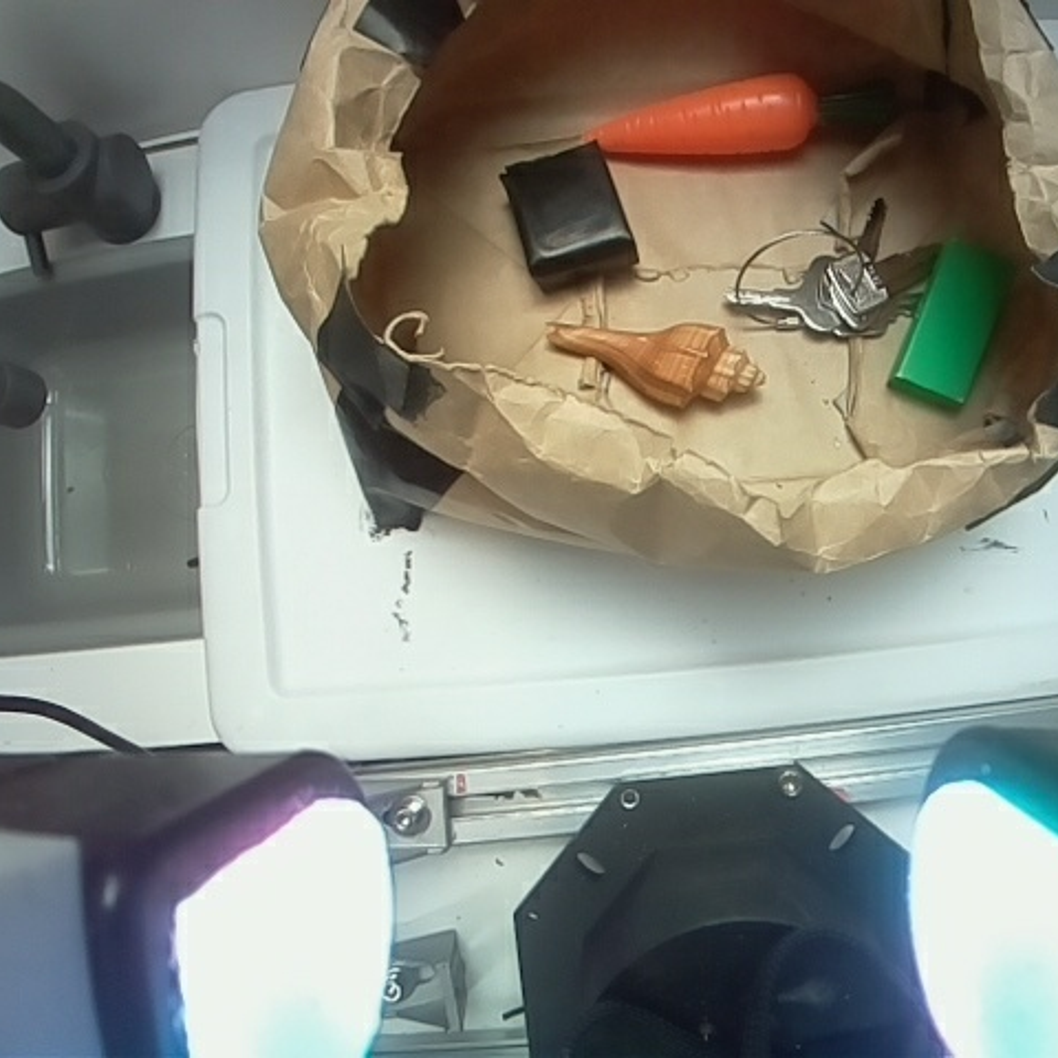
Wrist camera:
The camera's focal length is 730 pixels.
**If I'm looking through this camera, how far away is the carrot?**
285 mm

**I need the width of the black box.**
41 mm

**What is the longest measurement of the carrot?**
93 mm

